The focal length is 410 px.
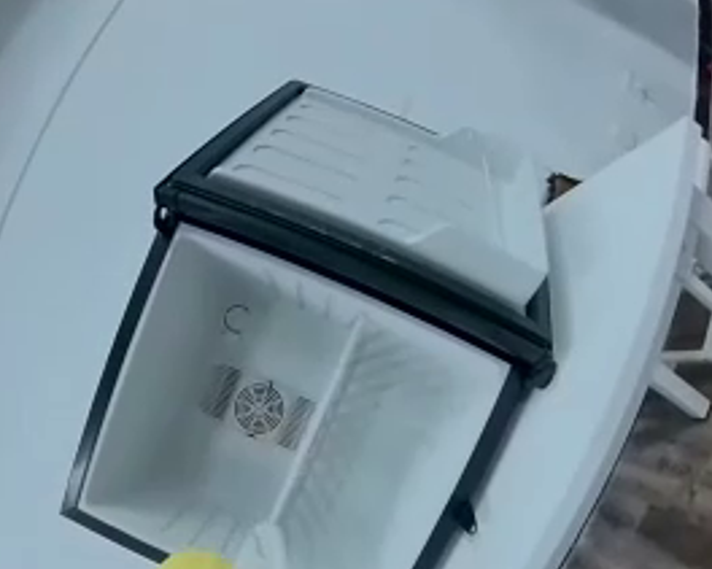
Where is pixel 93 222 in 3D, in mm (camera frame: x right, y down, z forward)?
(-733, -217, 1059)

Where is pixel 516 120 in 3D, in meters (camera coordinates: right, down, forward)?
(0.490, -0.517, 1.283)

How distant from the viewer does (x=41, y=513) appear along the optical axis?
0.860 meters

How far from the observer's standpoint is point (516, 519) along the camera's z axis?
1.159ft

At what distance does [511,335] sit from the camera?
423 mm

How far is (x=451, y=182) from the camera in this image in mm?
616

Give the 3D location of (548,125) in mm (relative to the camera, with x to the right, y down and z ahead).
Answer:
(603, -520, 1302)

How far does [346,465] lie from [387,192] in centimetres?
40.6

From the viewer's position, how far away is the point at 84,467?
1.225 ft

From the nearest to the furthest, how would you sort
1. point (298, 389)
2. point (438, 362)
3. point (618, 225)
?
point (618, 225)
point (438, 362)
point (298, 389)

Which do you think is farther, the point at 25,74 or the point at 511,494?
the point at 25,74

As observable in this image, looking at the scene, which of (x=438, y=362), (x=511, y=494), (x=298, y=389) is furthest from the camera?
(x=298, y=389)

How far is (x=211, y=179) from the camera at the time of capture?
420 mm

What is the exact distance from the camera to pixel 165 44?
120.7 centimetres

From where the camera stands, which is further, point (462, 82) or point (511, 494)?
point (462, 82)

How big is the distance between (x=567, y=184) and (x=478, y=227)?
2.176 ft

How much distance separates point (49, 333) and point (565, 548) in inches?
50.12

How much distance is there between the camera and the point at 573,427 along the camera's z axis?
0.359 metres

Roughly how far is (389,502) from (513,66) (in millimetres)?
1375

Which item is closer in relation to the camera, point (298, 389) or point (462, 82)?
point (298, 389)

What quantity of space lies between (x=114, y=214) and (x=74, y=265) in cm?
18.7

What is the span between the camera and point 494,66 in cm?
131.5

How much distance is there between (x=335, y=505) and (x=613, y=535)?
35.50 inches
